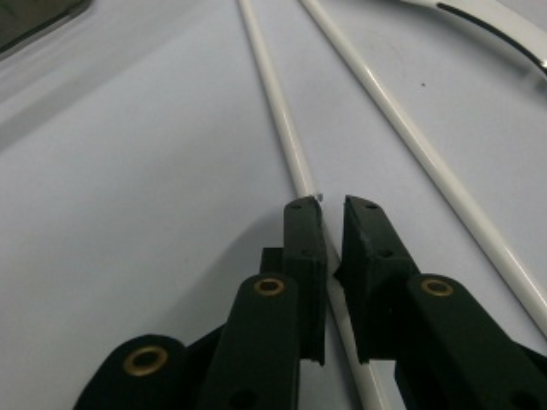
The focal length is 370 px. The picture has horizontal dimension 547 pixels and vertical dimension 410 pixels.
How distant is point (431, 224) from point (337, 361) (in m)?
0.05

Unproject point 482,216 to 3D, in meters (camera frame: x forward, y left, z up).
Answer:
(0.115, -0.068, -0.004)

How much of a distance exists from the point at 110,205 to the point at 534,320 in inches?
5.20

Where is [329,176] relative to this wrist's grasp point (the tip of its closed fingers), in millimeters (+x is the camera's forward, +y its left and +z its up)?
(8, -1, 16)

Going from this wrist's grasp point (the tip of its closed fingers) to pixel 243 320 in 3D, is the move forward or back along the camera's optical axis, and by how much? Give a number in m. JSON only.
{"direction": "back", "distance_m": 0.052}

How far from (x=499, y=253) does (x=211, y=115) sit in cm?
10.4

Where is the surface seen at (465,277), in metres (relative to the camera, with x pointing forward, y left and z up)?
(0.109, -0.059, -0.022)

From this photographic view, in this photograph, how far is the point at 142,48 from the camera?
0.450 feet

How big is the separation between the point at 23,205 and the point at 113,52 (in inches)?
2.44

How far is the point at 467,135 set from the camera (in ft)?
0.41

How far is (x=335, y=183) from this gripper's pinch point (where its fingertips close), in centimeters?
1.6

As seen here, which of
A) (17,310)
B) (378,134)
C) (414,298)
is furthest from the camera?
(378,134)

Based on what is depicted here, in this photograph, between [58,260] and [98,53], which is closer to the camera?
[58,260]

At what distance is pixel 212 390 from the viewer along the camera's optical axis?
0.154 ft

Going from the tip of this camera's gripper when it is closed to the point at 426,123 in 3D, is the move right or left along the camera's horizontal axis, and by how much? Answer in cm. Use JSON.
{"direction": "right", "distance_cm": 3.6}

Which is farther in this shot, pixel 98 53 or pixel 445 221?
pixel 98 53

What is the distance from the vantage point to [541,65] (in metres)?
0.13

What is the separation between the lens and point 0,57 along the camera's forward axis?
0.13 meters

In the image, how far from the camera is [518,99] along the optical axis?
13.2cm

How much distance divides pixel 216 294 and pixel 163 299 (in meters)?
0.01

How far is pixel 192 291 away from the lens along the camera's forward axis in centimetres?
10.7

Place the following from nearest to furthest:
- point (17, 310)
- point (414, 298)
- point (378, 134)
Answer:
point (414, 298) < point (17, 310) < point (378, 134)

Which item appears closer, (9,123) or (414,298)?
(414,298)

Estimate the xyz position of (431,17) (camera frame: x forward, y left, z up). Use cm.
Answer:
(14.4, -6.4, 7.6)

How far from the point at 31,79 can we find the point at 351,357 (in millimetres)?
139

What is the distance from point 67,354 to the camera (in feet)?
0.33

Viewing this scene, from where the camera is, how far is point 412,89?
0.13 metres
